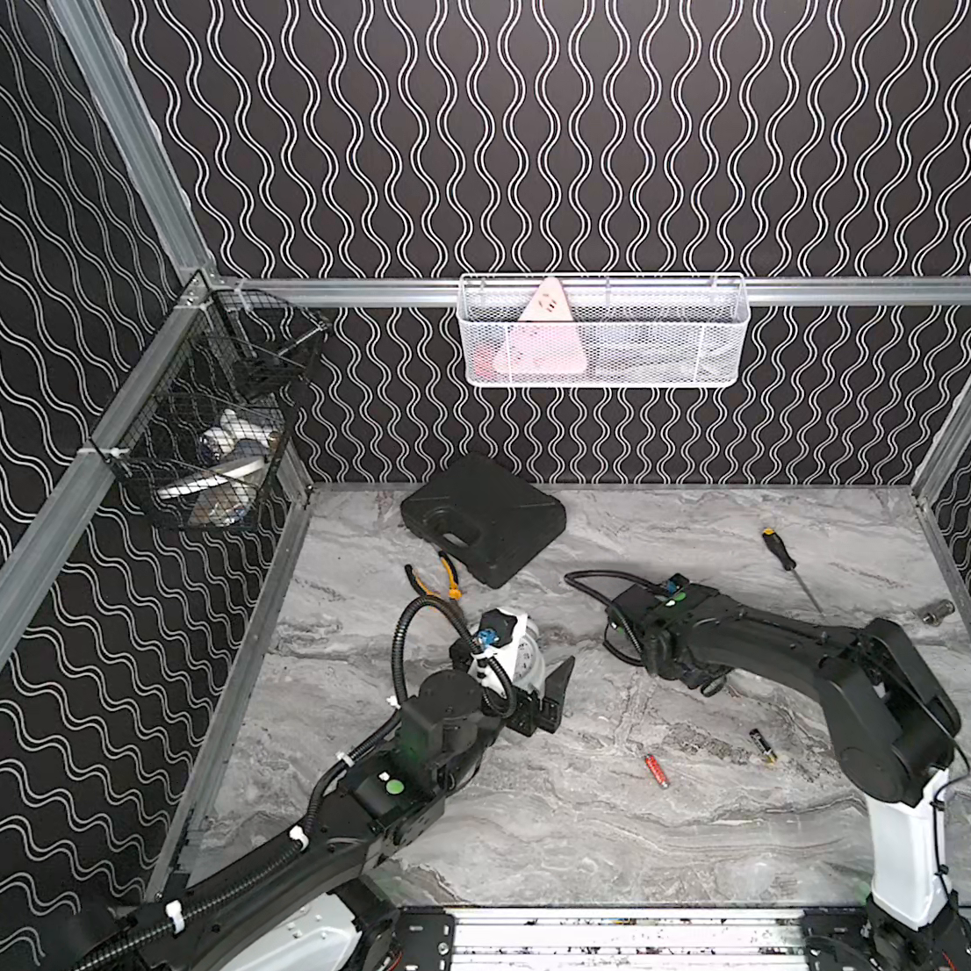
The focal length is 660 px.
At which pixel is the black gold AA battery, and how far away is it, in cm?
(769, 755), 90.1 cm
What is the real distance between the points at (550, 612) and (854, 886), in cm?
56.1
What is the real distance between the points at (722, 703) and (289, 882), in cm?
63.3
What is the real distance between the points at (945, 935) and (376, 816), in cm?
57.8
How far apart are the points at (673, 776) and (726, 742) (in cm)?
9.4
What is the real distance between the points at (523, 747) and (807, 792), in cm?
38.9
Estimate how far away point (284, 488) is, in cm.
123.4
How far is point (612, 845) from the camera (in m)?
0.84
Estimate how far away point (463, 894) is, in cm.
80.2
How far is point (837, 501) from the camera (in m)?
1.22
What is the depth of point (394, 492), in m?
1.23
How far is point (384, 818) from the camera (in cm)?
56.7
